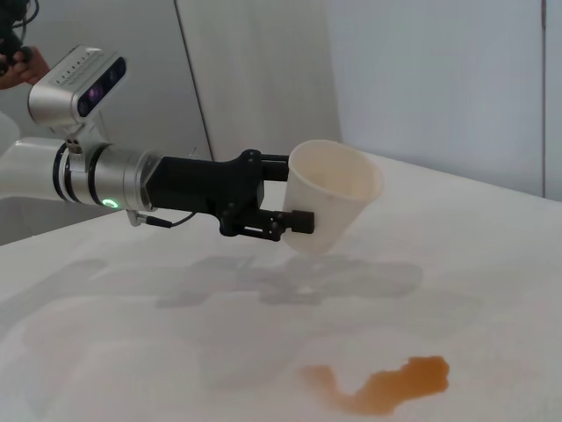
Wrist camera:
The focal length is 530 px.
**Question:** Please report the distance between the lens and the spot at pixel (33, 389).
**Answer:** 40.0 cm

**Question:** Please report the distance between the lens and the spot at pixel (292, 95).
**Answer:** 119.7 cm

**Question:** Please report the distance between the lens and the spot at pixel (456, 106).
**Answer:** 65.7 cm

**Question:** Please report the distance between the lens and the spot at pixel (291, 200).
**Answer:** 43.3 cm

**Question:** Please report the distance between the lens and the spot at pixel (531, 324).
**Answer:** 37.7 cm

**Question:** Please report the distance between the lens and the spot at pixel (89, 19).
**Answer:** 151.3 cm

